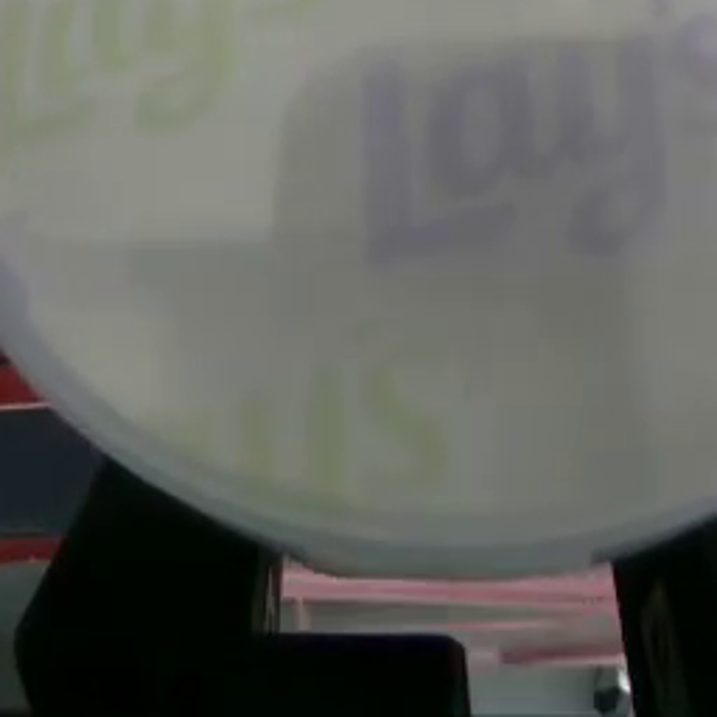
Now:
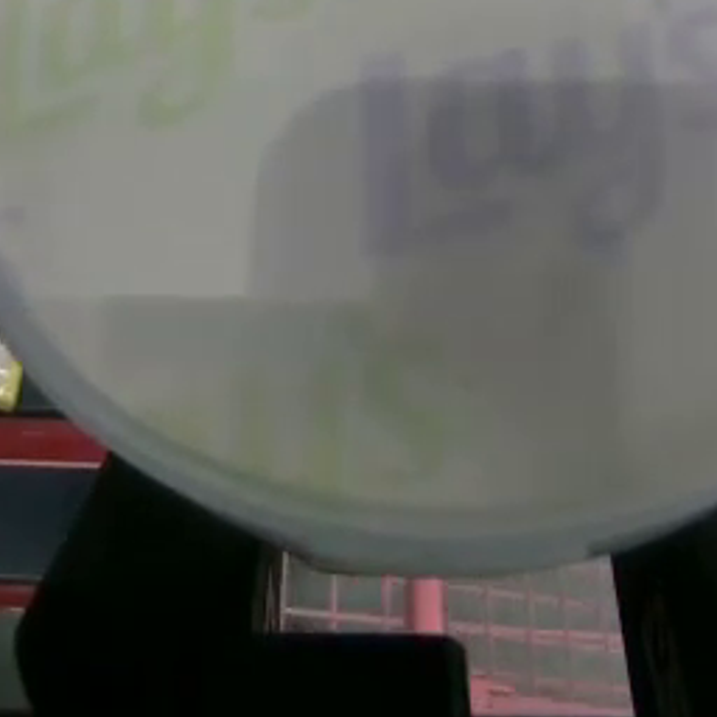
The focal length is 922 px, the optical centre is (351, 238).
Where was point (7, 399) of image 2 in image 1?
out of view
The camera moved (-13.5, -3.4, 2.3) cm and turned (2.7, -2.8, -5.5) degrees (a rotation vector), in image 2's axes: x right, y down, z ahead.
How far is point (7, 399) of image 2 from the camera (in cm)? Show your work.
Match in image 1: out of view, so can't triangulate
Depth by eye ≈ 62.9 cm
